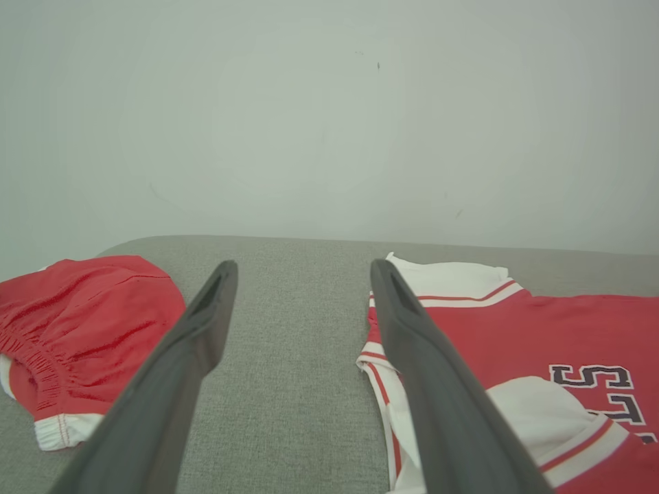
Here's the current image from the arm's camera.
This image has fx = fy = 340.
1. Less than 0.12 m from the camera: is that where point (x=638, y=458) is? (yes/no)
no
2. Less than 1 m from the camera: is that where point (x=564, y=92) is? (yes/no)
yes
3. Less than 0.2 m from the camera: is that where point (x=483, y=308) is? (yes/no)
no
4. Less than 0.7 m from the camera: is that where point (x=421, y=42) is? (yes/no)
yes
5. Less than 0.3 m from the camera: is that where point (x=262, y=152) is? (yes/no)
no
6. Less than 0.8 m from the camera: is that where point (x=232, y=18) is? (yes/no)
yes
